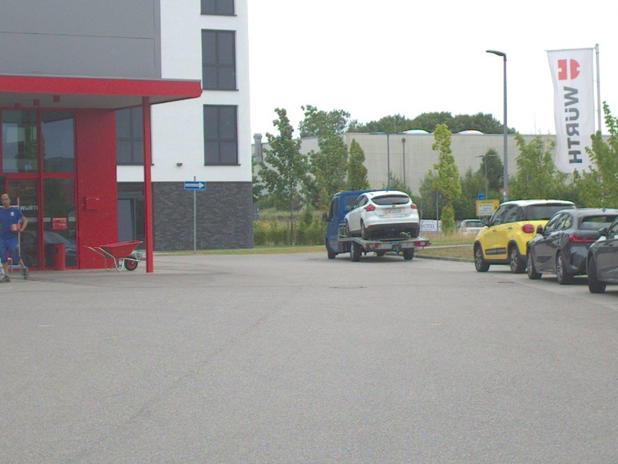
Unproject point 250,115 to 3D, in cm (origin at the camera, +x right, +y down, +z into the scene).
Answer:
(-249, -495, 7617)

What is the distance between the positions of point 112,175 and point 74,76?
230 inches

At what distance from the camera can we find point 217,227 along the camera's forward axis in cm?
7523

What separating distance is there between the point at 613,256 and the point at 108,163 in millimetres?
18228

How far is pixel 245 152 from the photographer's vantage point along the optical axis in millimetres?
76311

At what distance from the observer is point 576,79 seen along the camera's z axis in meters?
56.2

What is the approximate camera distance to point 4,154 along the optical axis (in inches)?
1509

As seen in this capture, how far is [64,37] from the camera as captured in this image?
130ft

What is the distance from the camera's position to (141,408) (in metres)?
13.4

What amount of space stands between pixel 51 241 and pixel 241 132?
32906 millimetres

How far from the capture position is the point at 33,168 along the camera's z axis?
156 ft

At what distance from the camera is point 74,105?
1731 inches

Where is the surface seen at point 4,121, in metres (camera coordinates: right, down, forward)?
(-6.56, -2.38, 38.31)

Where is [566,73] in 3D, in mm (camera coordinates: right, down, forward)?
(8179, -4975, 56273)

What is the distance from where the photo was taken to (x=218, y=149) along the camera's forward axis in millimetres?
75260
